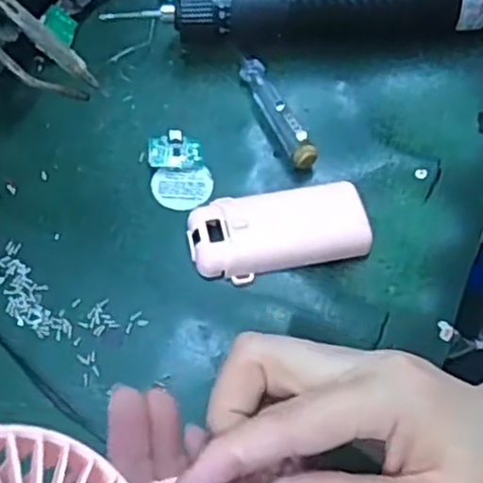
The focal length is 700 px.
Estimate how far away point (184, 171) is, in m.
0.396
